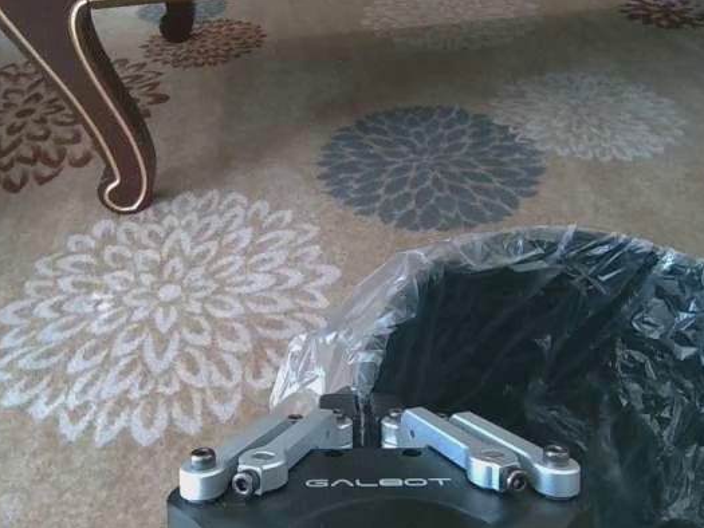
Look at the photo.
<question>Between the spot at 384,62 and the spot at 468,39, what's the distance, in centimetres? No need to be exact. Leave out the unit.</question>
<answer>23</answer>
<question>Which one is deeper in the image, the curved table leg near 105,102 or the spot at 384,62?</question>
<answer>spot at 384,62</answer>
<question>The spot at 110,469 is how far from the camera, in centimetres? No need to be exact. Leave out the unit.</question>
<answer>53</answer>
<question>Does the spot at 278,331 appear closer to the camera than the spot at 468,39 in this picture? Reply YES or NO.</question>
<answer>YES</answer>
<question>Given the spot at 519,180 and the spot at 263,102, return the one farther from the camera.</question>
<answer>spot at 263,102</answer>
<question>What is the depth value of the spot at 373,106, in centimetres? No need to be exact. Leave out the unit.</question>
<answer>106</answer>
